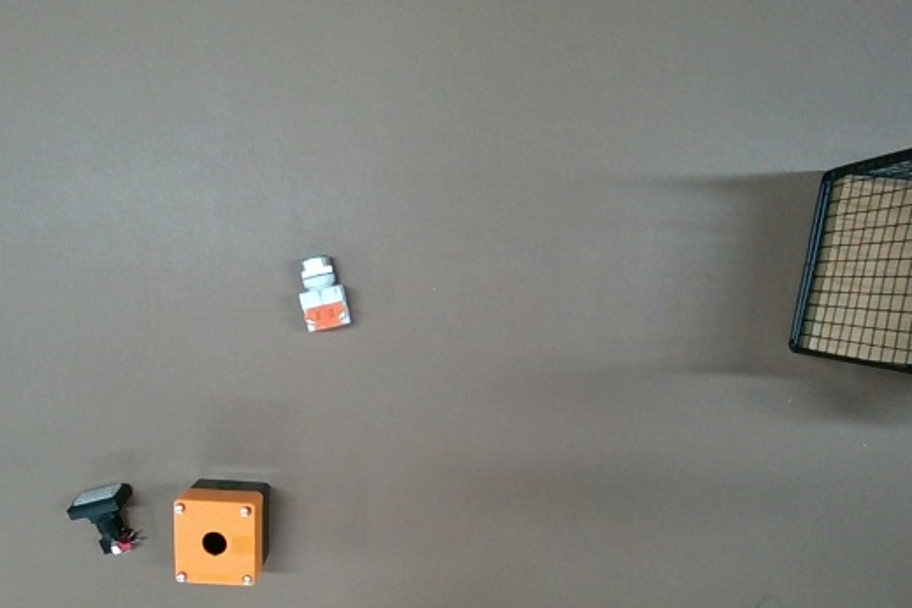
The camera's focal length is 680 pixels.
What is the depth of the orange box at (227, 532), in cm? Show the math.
True size ≈ 7.9 cm
Edge pixels: (174, 531), (265, 533)
Size in pixels = √((265 - 174)² + (533 - 531)²) = 91 px
Distance = focal length · true size / size in pixels = 680 · 7.9 / 91 = 59.0 cm
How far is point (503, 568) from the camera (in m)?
0.655
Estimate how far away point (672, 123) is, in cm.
57.8
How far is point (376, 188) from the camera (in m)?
0.594
